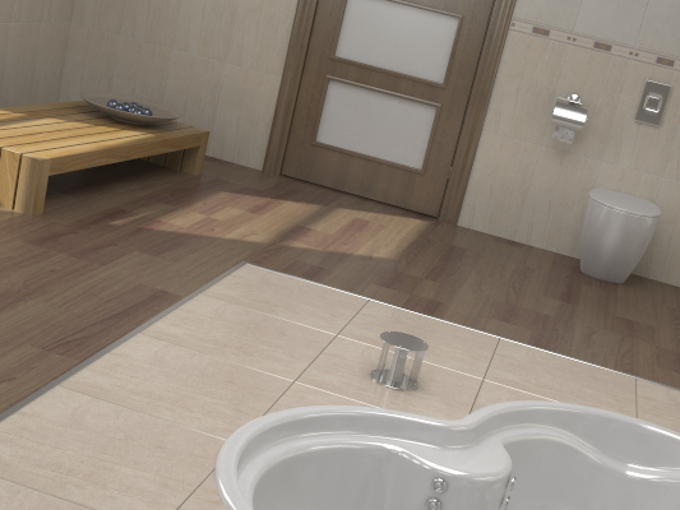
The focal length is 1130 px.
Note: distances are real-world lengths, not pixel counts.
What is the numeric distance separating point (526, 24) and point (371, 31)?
78cm

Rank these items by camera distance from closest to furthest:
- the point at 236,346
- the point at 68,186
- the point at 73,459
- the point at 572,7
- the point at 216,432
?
1. the point at 73,459
2. the point at 216,432
3. the point at 236,346
4. the point at 68,186
5. the point at 572,7

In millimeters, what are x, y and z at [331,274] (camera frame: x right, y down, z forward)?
(-35, 77, 4397)

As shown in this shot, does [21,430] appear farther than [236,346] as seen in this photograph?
No

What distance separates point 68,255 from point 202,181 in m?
1.61

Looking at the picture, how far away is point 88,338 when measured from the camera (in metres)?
3.21

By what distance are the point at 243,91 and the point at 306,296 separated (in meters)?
2.16

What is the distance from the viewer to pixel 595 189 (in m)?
5.44

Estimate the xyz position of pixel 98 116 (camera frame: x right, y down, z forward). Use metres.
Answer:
(-1.11, -0.64, 5.24)

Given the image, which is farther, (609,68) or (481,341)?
(609,68)

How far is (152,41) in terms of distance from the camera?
6.00 m

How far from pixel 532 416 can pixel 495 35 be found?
2.62m

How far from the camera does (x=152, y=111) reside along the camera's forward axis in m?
5.48

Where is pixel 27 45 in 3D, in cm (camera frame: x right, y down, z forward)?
(-157, -105, 572)

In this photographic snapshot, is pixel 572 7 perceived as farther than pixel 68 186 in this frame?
Yes

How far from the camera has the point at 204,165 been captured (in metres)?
5.81

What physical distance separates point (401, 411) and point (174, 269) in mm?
1167

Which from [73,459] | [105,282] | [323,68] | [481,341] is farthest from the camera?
[323,68]

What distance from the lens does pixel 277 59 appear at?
5.85 meters

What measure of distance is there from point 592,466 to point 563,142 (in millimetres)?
2428

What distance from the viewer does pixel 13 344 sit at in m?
3.05

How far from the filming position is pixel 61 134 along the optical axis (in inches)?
185

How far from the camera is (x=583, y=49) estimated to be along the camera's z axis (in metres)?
5.48
